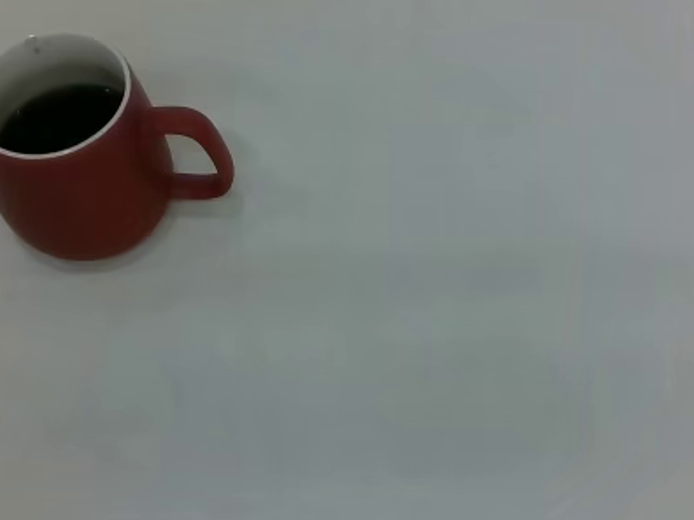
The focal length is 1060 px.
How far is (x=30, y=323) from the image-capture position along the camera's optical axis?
55.8 centimetres

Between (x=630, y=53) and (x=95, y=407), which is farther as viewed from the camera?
(x=630, y=53)

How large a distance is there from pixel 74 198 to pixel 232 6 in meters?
0.21

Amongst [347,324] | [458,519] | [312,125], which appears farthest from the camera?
[312,125]

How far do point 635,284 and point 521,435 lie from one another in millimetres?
108

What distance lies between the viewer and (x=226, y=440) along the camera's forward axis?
0.52 m

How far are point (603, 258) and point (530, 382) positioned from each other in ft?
0.28

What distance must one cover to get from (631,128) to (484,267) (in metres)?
0.13

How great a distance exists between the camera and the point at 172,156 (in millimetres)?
612

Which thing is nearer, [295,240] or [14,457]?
[14,457]

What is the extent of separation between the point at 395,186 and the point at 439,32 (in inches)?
4.62

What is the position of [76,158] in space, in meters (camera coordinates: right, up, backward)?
(-0.128, 0.048, -0.506)

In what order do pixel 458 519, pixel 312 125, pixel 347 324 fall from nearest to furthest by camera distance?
1. pixel 458 519
2. pixel 347 324
3. pixel 312 125

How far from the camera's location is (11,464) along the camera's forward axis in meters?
0.52

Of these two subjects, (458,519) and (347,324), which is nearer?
(458,519)

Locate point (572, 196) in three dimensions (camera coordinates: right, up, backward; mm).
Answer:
(124, 34, -597)

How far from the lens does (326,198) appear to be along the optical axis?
598mm

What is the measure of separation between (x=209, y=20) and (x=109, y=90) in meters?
0.12

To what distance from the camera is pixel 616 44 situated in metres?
0.66

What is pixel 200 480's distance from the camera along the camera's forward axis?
1.675 ft

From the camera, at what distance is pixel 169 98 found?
63.7 centimetres

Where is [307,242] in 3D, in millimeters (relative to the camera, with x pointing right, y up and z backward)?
(-22, 10, -583)

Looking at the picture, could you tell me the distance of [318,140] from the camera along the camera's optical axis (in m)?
0.62
